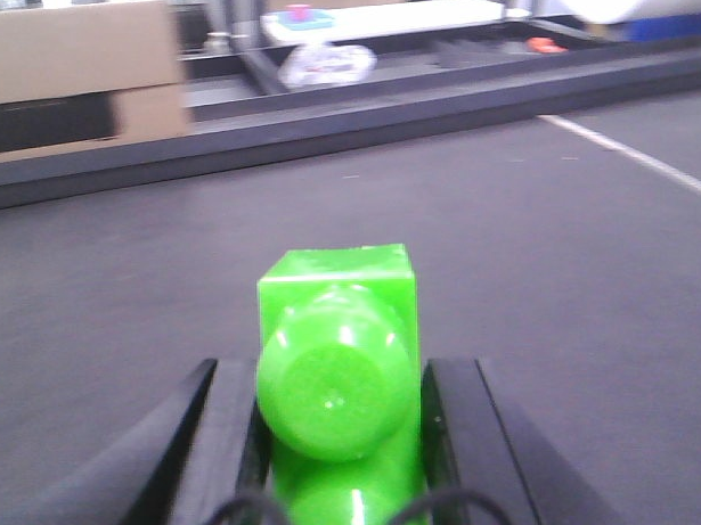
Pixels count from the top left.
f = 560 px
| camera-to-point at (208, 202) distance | 0.90 meters |
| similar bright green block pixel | (340, 290) |
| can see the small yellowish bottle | nope |
